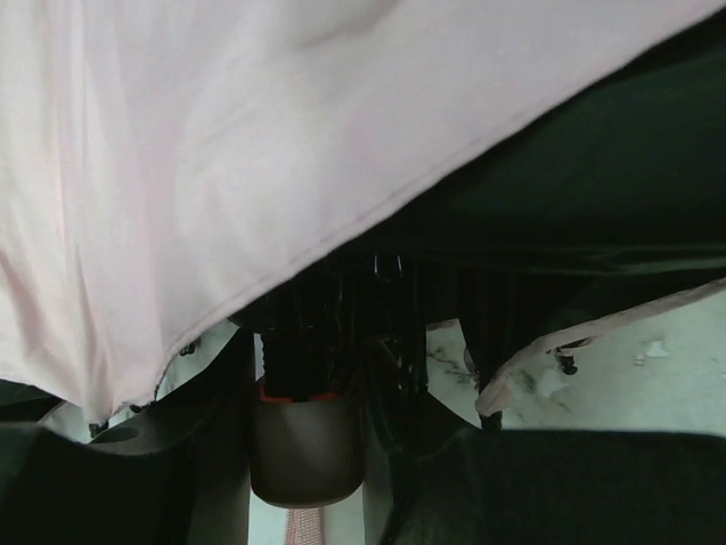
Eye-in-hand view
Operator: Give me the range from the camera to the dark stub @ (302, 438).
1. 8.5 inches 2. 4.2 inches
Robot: 2. 4.2 inches
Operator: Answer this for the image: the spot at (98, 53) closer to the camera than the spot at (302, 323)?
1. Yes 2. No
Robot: 1. Yes
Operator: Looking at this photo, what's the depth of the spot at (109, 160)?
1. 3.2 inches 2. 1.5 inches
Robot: 1. 3.2 inches
